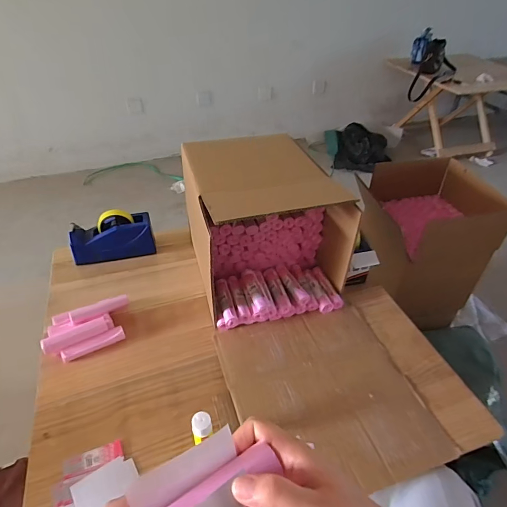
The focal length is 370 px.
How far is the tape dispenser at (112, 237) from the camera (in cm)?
93.1
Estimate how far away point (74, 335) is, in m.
0.72
